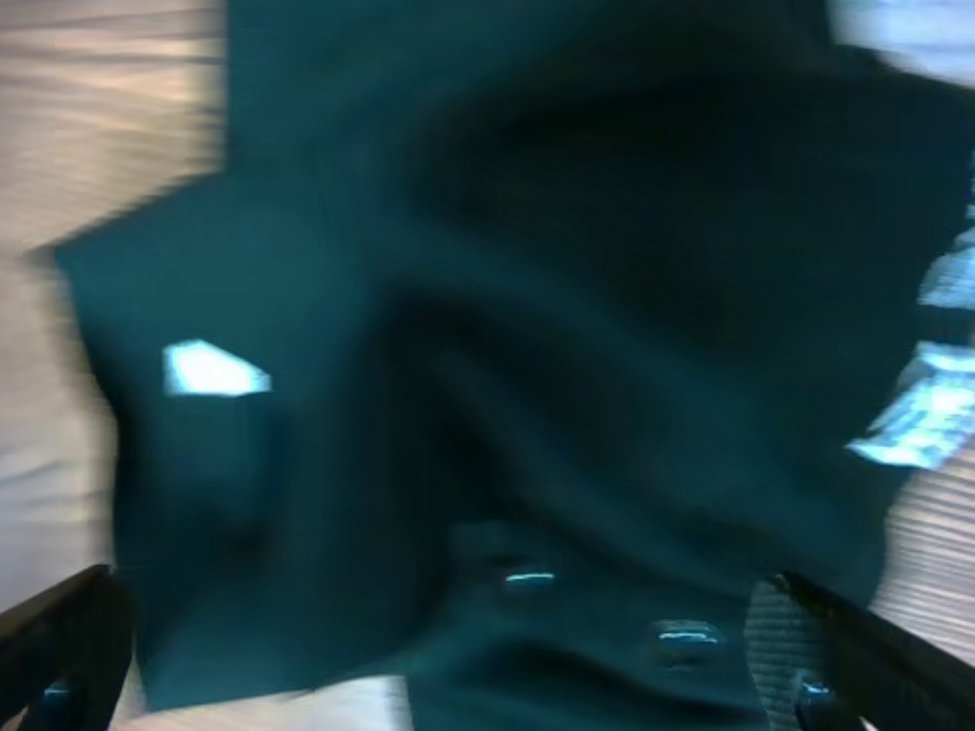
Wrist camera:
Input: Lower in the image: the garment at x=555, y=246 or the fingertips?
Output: the fingertips
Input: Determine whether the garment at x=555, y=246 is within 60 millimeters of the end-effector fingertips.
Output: no
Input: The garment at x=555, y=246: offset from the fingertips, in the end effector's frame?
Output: right 32 millimeters, up 24 millimeters, forward 111 millimeters
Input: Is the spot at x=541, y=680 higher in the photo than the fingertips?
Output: no
